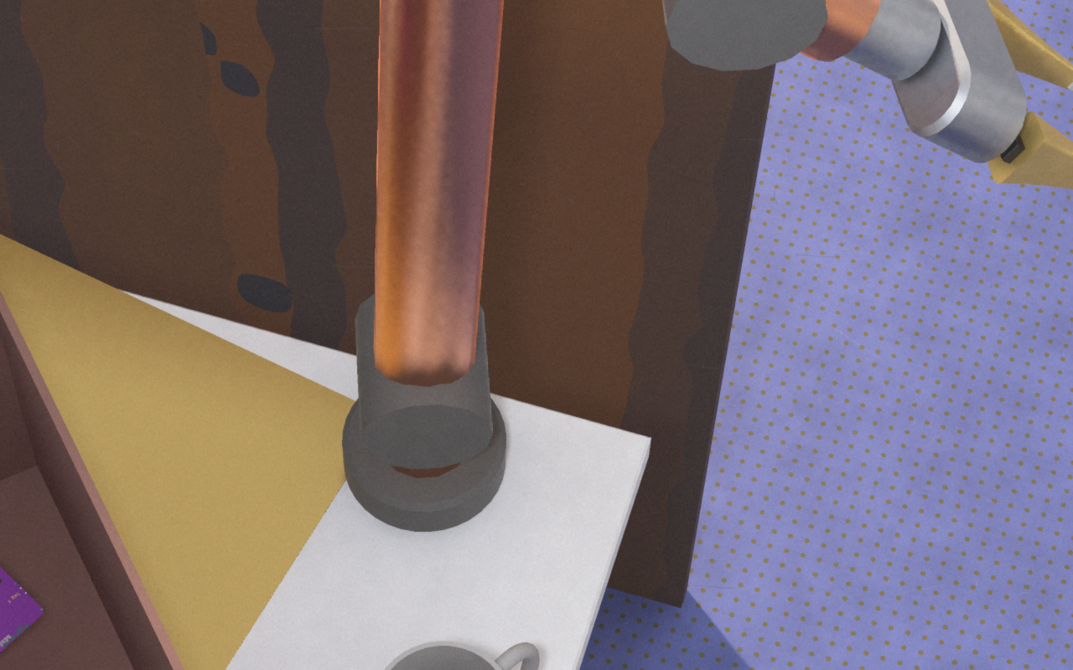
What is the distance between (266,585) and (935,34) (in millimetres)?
566

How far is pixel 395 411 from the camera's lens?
1547 millimetres

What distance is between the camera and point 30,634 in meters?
1.62

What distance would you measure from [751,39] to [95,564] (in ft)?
1.74

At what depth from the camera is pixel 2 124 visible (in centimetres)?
207.1

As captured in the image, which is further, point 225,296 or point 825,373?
point 825,373

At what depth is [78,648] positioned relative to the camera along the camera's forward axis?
161.4 centimetres

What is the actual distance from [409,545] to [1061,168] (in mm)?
505

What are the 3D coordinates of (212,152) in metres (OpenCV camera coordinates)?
(-0.245, -0.138, 2.014)

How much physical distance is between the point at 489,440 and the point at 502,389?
0.60 m

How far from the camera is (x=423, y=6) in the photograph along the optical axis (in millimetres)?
1251

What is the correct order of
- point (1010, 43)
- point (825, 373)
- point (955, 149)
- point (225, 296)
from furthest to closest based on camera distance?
point (825, 373), point (225, 296), point (1010, 43), point (955, 149)

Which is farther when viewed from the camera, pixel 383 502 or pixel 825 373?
pixel 825 373

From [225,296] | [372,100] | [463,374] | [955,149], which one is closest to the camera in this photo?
[955,149]

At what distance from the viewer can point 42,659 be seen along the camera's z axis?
160.9 centimetres

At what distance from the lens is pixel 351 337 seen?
218.5 cm

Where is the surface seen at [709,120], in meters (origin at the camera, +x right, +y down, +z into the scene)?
(0.117, -0.145, 1.793)

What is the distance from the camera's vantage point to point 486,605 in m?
1.64

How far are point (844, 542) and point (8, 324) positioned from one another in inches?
45.40

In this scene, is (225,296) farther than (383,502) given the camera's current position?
Yes

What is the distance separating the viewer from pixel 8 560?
64.70 inches

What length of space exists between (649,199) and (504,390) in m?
0.34

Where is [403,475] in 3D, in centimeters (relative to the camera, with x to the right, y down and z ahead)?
(-8.2, 8.7, 164.6)
